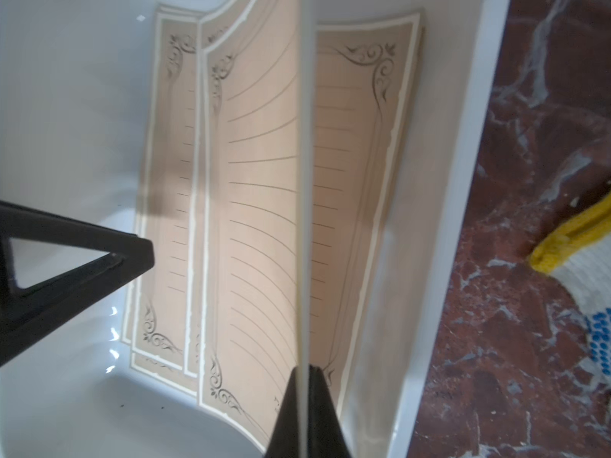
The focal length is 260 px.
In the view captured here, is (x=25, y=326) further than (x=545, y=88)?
No

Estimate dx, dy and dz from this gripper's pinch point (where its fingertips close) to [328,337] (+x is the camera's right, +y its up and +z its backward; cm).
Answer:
(1.5, -2.0, -8.6)

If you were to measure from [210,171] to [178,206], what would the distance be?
38 millimetres

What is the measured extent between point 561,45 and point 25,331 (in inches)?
11.33

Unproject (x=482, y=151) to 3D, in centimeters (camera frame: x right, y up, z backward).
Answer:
(10.6, 4.3, -15.5)

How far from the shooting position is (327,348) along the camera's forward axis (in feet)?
0.594

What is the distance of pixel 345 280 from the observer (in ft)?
0.584

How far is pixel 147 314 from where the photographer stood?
0.694 feet

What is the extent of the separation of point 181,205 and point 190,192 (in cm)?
1.2

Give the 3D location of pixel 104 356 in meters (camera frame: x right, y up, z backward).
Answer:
(-0.171, -0.101, -0.218)

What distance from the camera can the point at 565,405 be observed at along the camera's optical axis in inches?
6.12

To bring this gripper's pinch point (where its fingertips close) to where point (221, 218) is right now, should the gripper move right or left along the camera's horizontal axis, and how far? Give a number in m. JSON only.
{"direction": "left", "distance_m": 0.060}

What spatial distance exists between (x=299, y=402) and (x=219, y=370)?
151 mm

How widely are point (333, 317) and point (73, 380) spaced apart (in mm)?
212

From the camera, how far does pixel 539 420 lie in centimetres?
16.0

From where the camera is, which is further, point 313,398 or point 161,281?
point 161,281

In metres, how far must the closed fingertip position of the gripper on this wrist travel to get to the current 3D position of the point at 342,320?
0.088

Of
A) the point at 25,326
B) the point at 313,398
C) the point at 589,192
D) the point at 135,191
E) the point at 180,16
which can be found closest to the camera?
the point at 313,398

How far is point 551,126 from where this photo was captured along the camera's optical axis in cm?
14.6

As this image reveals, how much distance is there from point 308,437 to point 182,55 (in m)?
0.220

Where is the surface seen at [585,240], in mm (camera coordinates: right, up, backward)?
(147, -6, -135)

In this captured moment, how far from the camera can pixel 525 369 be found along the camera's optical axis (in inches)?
6.26

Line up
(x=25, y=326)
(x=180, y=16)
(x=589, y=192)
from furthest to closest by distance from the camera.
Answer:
(x=180, y=16) → (x=589, y=192) → (x=25, y=326)

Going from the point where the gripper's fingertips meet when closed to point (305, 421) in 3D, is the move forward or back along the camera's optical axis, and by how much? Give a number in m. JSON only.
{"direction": "back", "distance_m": 0.025}

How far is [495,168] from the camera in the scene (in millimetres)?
154

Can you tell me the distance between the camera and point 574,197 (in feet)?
0.480

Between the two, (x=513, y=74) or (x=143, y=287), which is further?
(x=143, y=287)
